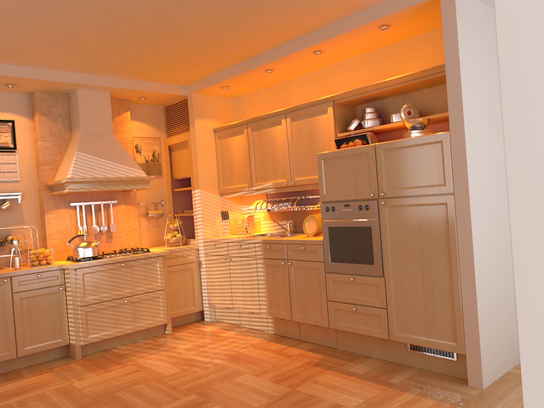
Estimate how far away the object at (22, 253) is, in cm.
456.4
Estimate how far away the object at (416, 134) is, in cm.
345.5
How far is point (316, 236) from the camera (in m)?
4.457
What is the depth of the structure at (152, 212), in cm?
564.7
